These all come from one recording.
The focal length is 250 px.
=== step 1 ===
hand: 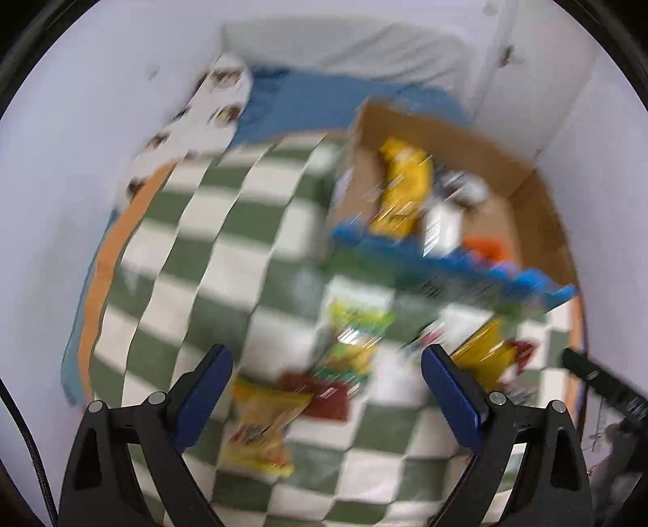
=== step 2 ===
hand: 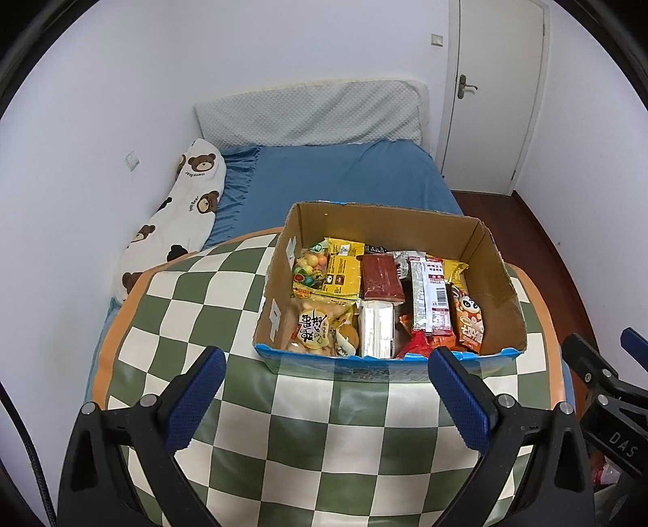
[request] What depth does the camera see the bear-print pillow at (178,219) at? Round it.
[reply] 1.02 m
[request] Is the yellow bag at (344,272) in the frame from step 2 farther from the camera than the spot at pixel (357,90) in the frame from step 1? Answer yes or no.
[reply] No
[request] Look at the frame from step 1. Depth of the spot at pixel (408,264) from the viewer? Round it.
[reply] 0.21 m
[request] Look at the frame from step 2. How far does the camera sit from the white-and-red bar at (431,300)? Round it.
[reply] 0.34 m
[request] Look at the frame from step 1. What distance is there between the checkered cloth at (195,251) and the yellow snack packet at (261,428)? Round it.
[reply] 0.23 m
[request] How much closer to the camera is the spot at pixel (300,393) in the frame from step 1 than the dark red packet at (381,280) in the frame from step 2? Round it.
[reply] 0.11 m
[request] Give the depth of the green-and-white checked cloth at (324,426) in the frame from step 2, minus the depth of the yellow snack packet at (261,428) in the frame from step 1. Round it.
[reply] 0.06 m
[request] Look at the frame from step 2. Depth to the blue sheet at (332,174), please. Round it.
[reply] 1.26 m
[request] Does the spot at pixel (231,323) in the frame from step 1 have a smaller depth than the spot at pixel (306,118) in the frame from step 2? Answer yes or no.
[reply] Yes
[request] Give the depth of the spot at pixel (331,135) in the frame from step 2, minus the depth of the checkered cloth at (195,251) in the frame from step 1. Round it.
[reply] 1.18 m
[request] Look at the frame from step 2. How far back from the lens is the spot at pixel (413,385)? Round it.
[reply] 0.32 m
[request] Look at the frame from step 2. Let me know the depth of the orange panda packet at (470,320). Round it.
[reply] 0.33 m
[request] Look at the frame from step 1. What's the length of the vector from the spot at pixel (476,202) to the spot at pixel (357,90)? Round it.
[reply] 1.21 m
